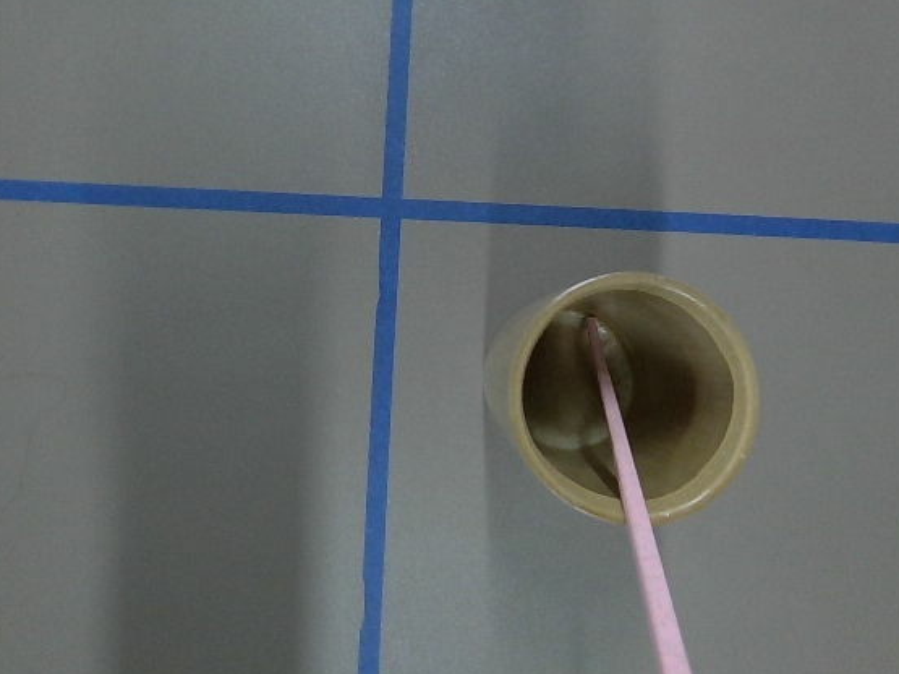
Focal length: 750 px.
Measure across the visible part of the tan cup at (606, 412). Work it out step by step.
Physical size ≈ 8.0 cm
Endpoints: (529, 466), (731, 326)
Size in the image = √((731 - 529)² + (466 - 326)²) = 246 px
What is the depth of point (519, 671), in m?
0.365
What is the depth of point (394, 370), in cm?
36.6
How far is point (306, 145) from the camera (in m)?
0.366
